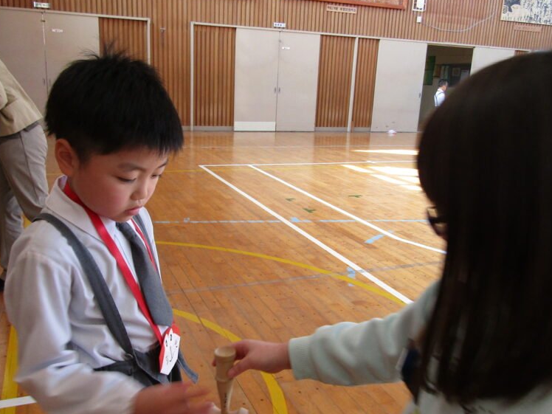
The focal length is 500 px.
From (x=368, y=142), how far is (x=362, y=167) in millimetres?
4322

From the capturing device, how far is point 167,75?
12759 mm

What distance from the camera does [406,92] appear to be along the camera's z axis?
1545cm

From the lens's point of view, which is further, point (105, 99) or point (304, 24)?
point (304, 24)

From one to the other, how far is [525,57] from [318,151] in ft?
33.7

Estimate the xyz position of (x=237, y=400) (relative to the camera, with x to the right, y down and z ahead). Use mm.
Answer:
(-175, 872, 2225)

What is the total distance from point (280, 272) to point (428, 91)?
18626 mm

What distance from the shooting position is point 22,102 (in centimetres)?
294

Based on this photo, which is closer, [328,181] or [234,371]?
[234,371]

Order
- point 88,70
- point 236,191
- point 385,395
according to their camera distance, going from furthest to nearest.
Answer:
point 236,191, point 385,395, point 88,70

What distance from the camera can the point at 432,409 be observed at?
74cm

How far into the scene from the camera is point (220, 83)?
13494 mm

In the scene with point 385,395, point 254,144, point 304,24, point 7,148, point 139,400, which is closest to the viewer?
point 139,400

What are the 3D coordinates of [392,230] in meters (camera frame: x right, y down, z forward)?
(1.20, 0.24, 5.16)

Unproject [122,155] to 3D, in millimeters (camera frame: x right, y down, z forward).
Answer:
(-313, -105, 1022)

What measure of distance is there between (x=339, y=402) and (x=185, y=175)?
5607mm

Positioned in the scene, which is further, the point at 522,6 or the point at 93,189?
the point at 522,6

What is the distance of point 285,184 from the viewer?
717 centimetres

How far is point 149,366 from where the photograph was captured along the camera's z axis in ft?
3.79

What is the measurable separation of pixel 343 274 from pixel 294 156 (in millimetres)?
6270

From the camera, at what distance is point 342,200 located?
21.0ft

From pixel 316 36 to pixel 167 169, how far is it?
8.05 meters

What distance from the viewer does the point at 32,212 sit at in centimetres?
290
